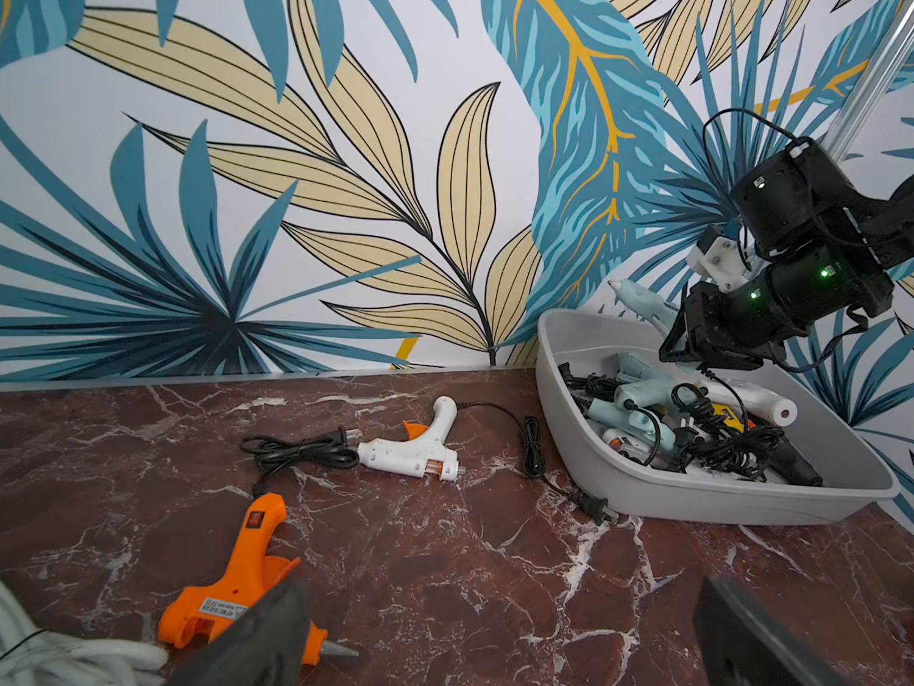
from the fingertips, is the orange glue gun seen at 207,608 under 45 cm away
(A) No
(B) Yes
(B)
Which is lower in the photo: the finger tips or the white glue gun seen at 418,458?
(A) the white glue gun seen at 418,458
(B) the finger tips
(B)
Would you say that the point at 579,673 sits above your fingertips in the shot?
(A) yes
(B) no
(B)
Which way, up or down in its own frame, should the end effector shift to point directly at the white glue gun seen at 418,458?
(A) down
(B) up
(A)
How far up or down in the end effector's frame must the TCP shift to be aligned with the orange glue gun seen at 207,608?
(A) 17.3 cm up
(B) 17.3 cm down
(B)
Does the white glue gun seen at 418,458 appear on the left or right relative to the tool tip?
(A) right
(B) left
(B)
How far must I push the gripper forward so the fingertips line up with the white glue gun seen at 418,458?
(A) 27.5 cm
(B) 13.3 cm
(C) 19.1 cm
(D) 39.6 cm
(A)
